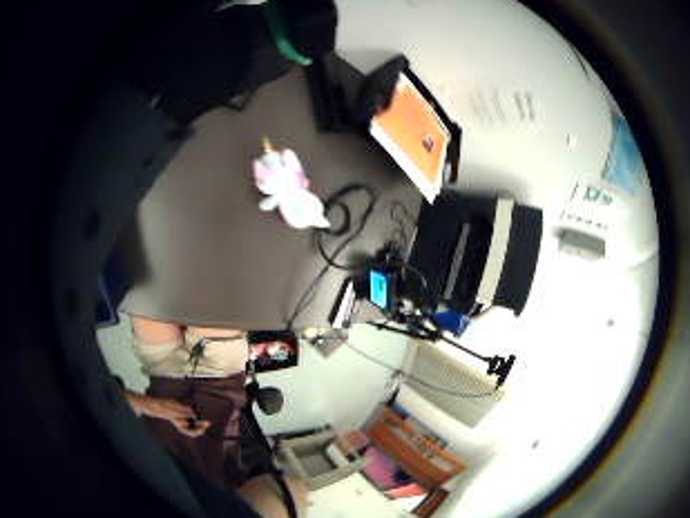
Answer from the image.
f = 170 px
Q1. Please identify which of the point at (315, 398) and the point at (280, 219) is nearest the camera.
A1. Pretty sure it's the point at (280, 219).

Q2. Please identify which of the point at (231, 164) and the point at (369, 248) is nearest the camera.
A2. Pretty sure it's the point at (231, 164).

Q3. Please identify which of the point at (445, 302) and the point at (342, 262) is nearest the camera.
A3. Pretty sure it's the point at (342, 262).

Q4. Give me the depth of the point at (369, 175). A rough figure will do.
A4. Depth: 0.42 metres.

